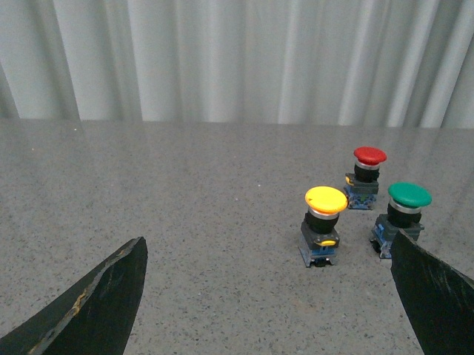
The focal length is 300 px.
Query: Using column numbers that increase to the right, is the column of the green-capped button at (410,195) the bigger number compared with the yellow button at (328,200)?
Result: yes
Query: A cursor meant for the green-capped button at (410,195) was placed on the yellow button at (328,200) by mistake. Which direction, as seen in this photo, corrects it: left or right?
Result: right
